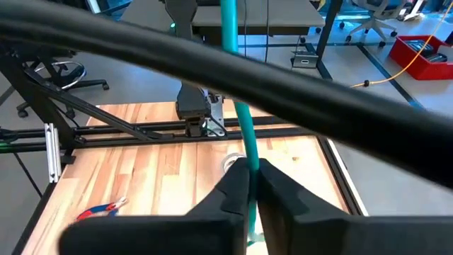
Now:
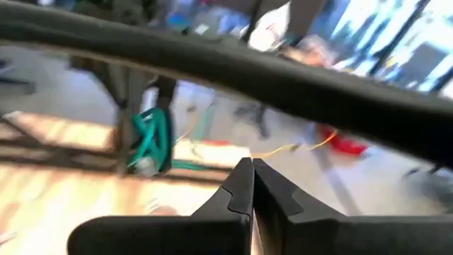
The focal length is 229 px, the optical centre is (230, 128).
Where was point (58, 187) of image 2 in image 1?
[146, 159]
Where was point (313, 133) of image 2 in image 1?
[385, 63]
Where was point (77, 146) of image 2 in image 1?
[151, 123]
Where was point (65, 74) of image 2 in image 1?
[125, 67]
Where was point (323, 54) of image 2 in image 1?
out of view
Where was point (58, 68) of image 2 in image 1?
[119, 62]
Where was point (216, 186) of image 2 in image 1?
[286, 136]
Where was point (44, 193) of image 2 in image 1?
[137, 166]
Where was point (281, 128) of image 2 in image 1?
[344, 66]
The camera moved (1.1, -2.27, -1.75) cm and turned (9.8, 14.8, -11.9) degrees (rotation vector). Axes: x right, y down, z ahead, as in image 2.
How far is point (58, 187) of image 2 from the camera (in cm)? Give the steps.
In image 1: (146, 159)
Lens distortion: small
Without the rotation = (146, 159) rotated by (-9.8, -14.8, 11.9) degrees = (55, 179)
Parallax in y = 179 - 187 = -8 px, too small to triangulate
Depth ≈ 55.4 cm
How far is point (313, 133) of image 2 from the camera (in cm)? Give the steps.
In image 1: (385, 63)
Lens distortion: small
Without the rotation = (385, 63) rotated by (-9.8, -14.8, 11.9) degrees = (313, 132)
Parallax in y = 132 - 133 = -1 px, too small to triangulate
Depth ≈ 292.5 cm
